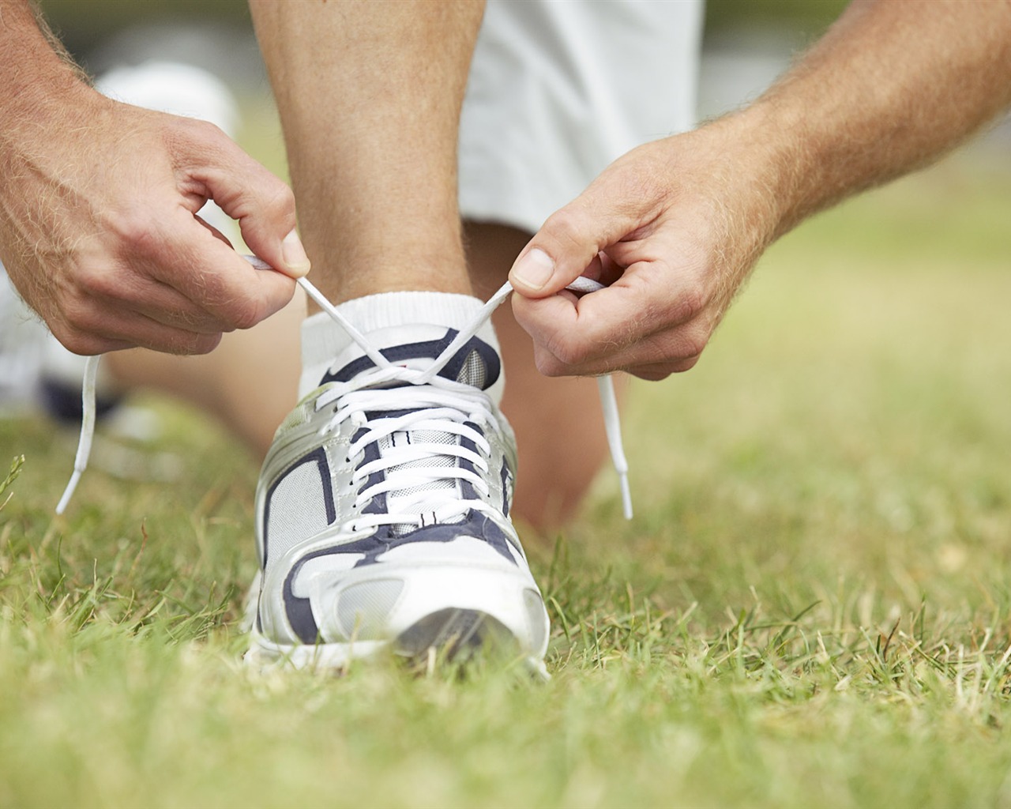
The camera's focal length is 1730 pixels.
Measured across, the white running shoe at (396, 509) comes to one hundred one millimetres.
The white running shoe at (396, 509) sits six hundred seventy-two millimetres from the camera.
